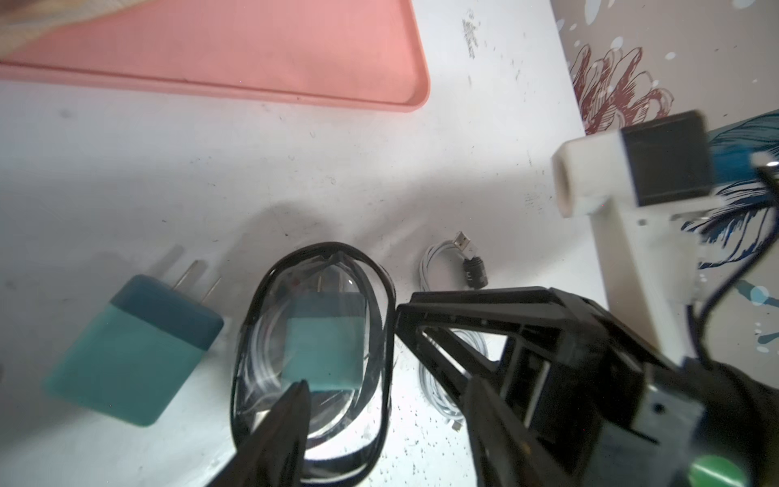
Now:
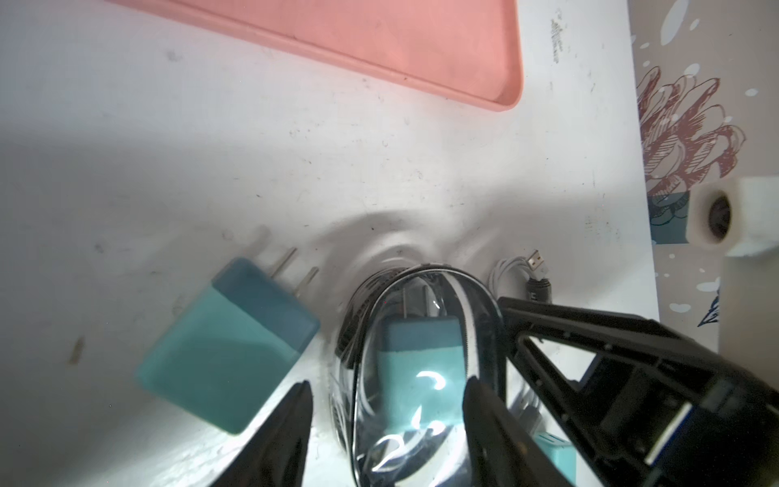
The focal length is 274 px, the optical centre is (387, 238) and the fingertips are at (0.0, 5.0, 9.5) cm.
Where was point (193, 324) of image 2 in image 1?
[92, 337]
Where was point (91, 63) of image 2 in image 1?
out of view
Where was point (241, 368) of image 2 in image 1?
[145, 369]
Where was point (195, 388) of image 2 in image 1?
[99, 390]
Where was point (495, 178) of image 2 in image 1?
[415, 172]
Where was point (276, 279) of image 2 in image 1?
[180, 289]
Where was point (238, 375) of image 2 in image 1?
[143, 375]
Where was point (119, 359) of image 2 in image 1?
[39, 378]
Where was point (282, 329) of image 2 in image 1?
[184, 331]
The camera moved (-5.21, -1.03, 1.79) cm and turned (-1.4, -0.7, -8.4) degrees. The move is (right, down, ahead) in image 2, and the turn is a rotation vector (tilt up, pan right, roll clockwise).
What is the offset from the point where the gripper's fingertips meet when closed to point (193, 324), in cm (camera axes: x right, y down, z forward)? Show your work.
Same point in image 1: (92, 337)
Lens distortion: small
With the camera's turn undone = (92, 337) rotated by (1.4, 0.7, 8.4) degrees = (90, 285)
Disparity in x = 90 − 193 = -103 px
Pixels from centre = 90 − 387 = -297 px
Depth = (focal length × move right − pixels from centre × move ahead) ÷ disparity = (274 × (-5.21) − (-297) × 1.79) ÷ (-103) = (-1427.54 − (-531.63)) ÷ (-103) = -895.91 ÷ (-103) = 8.7 cm
Right of the camera = (x − centre x) × depth ÷ focal length = (193 − 387) × 8.7 ÷ 274 = -6.2 cm
Down from the camera = (y − centre y) × depth ÷ focal length = (324 − 238) × 8.7 ÷ 274 = 2.7 cm
From the fingertips = (right, down, depth) − fingertips = (-6.2, 2.7, 8.7) − (0.0, 5.0, 9.5) = (-6.2, -2.3, -0.8) cm
Between the fingers? no
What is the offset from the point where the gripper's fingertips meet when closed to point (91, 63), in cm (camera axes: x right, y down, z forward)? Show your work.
Same point in image 1: out of view, so can't triangulate
Depth by eye ≈ 9.5 cm
Right of the camera ≈ -10.3 cm
Down from the camera ≈ -5.7 cm
From the fingertips = (right, down, depth) − fingertips = (-10.3, -5.7, 9.5) − (0.0, 5.0, 9.5) = (-10.3, -10.7, 0.0) cm
Between the fingers? no
